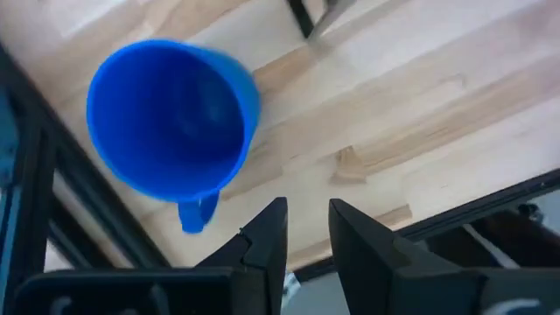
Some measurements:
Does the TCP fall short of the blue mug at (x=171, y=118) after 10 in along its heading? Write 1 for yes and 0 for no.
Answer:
0
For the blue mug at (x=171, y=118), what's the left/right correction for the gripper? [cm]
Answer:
10.2 cm left, approximately.
